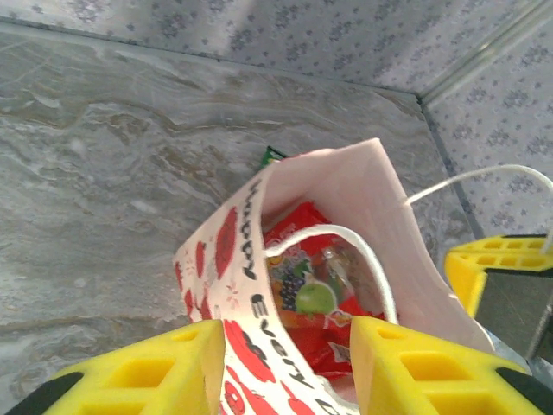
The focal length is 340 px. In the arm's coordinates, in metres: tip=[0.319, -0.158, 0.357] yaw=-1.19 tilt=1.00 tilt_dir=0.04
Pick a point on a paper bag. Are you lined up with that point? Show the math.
Paper bag: at (352, 183)
Spot straight below the gripper: (138, 367)
Offset right in the image ≈ 0.133 m
Offset up in the image ≈ 0.149 m
Image right, in the arm's axes = (cos(yaw), sin(yaw)) = (cos(-1.19), sin(-1.19)) = (0.372, -0.928)
Image up, in the arm's axes = (-sin(yaw), cos(yaw)) = (0.928, 0.372)
Move = offset right × image right + offset up × image up = 0.133 × (0.372, -0.928) + 0.149 × (0.928, 0.372) = (0.188, -0.068) m
Goal = tip + move = (0.319, -0.158) + (0.188, -0.068) = (0.507, -0.226) m
Length of the move = √(0.188² + (-0.068)²) = 0.200 m
Lined up (within 0.02 m)? 0.200 ≥ 0.02, so no
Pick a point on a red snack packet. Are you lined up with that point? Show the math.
Red snack packet: at (314, 294)
Spot straight below the gripper: (138, 367)
Offset right in the image ≈ 0.118 m
Offset up in the image ≈ 0.057 m
Image right, in the arm's axes = (cos(yaw), sin(yaw)) = (cos(-1.19), sin(-1.19)) = (0.372, -0.928)
Image up, in the arm's axes = (-sin(yaw), cos(yaw)) = (0.928, 0.372)
Move = offset right × image right + offset up × image up = 0.118 × (0.372, -0.928) + 0.057 × (0.928, 0.372) = (0.097, -0.088) m
Goal = tip + move = (0.319, -0.158) + (0.097, -0.088) = (0.416, -0.246) m
Length of the move = √(0.097² + (-0.088)²) = 0.131 m
Lined up (within 0.02 m)? 0.131 ≥ 0.02, so no
